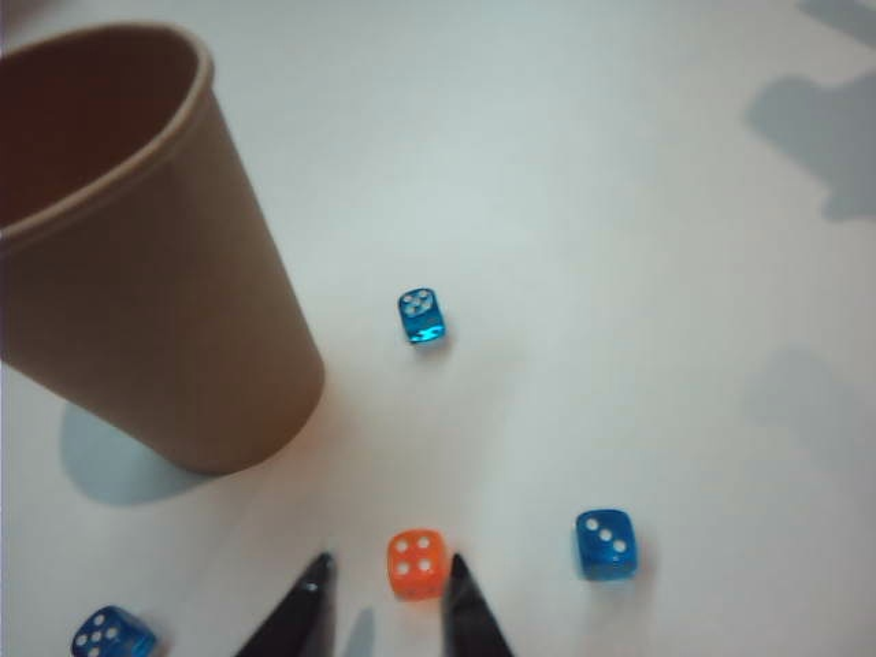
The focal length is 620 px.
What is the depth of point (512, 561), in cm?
14.2
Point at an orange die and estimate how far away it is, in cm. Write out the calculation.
Pixel: (416, 564)
Opposite edges: (418, 529), (418, 601)
Apparent size = 601 - 529 = 72 px
Physical size: about 1.5 cm
Depth = focal length * physical size / apparent size = 620 * 1.5 / 72 = 12.9 cm
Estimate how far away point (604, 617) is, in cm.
13.2
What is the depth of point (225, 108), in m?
0.292
